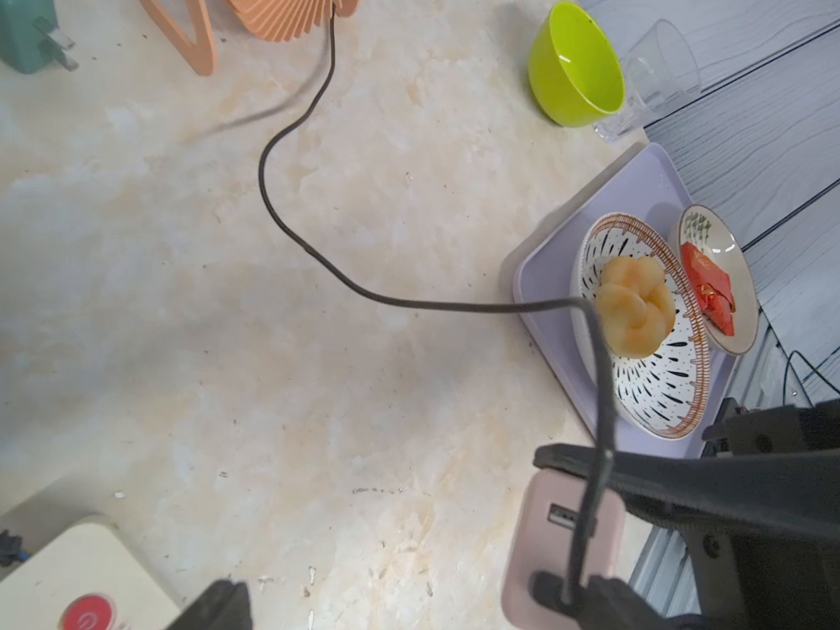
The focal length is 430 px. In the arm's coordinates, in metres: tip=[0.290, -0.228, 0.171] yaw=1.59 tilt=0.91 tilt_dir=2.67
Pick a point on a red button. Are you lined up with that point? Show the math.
Red button: pixel (86, 620)
Spot straight below the gripper: (245, 532)
Gap right in the picture ≈ -0.062 m
Gap up in the picture ≈ -0.024 m
Picture right, in the arm's axes = (cos(yaw), sin(yaw)) = (cos(1.59), sin(1.59)) = (-0.019, 1.000)
Picture up, in the arm's axes = (-sin(yaw), cos(yaw)) = (-1.000, -0.019)
Move = gap right * picture right + gap up * picture up = -0.062 * (-0.019, 1.000) + (-0.024) * (-1.000, -0.019) = (0.025, -0.062) m
Goal = tip + move = (0.290, -0.228) + (0.025, -0.062) = (0.315, -0.290) m
Length of the move = sqrt(0.025^2 + (-0.062)^2) = 0.067 m
Lined up (within 0.02 m)? 0.067 >= 0.02, so no
